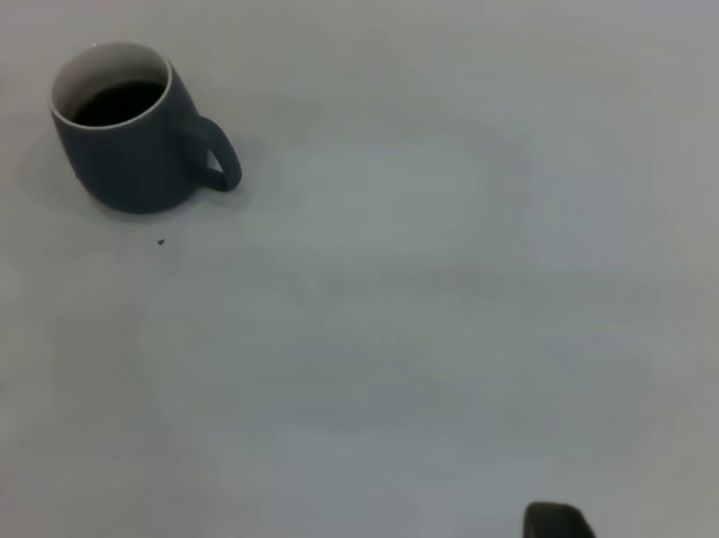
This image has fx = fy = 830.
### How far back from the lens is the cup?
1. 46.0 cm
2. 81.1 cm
1. 46.0 cm

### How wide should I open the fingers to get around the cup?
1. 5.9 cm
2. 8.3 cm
2. 8.3 cm

